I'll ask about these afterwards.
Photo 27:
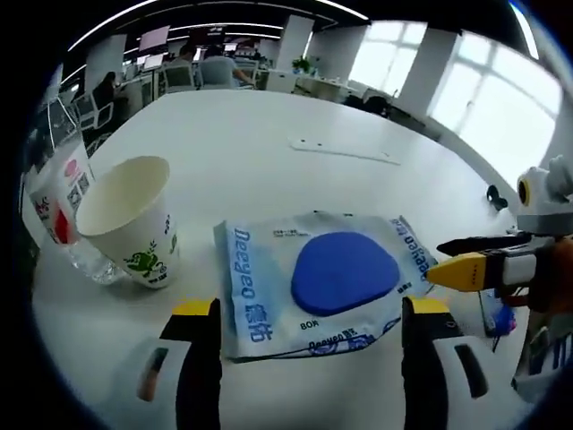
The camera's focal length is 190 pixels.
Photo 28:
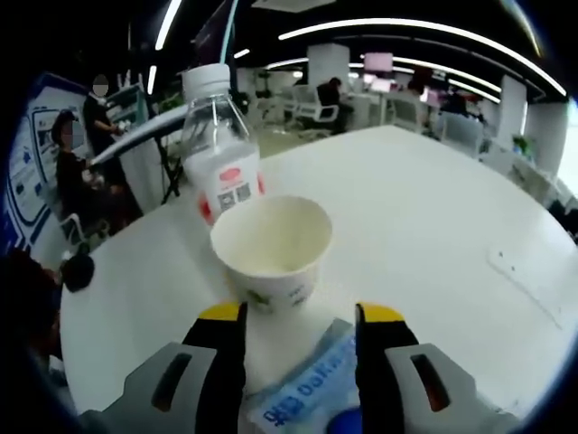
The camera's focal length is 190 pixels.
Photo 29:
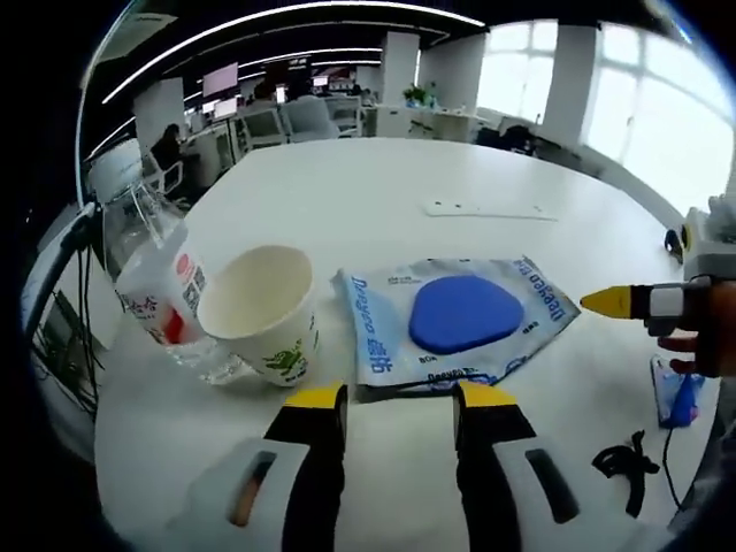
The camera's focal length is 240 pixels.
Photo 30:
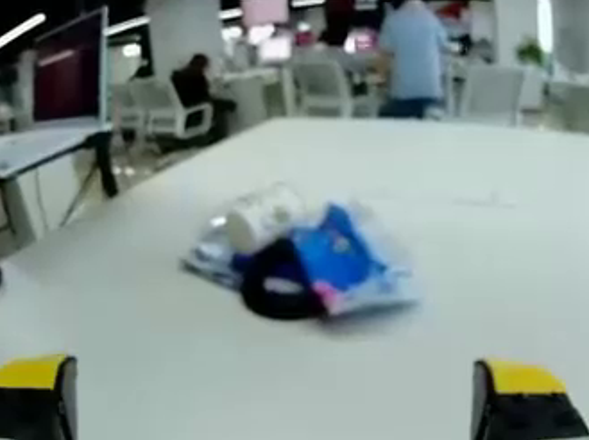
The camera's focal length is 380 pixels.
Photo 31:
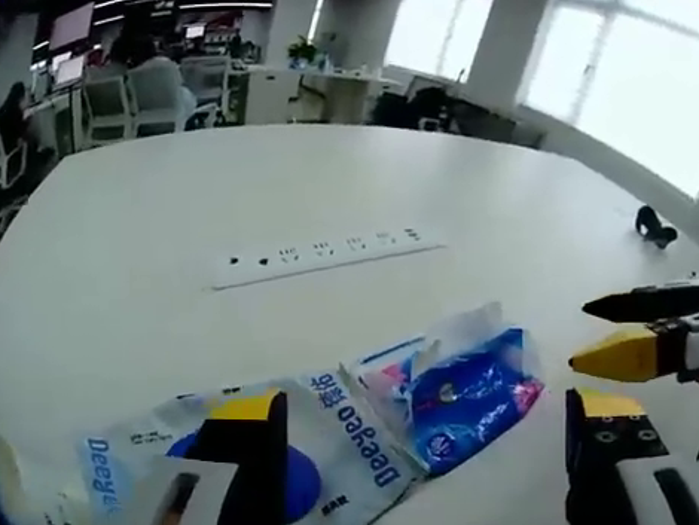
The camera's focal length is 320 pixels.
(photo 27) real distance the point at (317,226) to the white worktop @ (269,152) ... 17 cm
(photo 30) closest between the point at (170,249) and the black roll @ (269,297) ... the black roll @ (269,297)
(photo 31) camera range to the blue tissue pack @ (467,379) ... 22 cm
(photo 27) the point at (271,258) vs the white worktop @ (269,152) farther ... the white worktop @ (269,152)
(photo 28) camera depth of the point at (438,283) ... 15 cm
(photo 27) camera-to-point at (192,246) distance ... 15 cm
